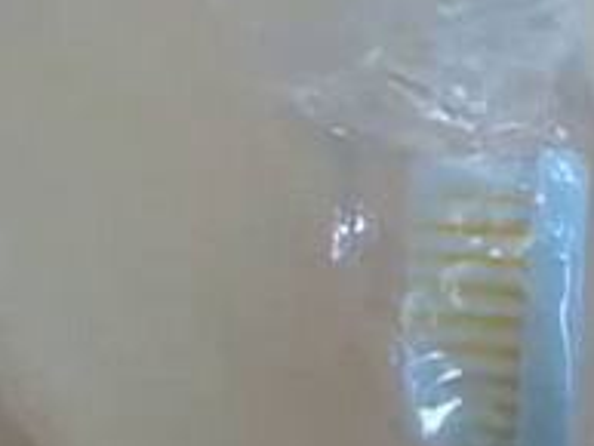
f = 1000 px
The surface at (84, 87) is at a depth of 14.4 cm.
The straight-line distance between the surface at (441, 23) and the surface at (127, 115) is 4.5 cm.
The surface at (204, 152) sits 14.4 cm from the camera.
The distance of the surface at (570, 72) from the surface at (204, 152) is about 5.3 cm.
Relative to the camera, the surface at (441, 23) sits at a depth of 14.3 cm.
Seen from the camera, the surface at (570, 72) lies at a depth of 14.2 cm.
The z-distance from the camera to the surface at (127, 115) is 14.4 cm.
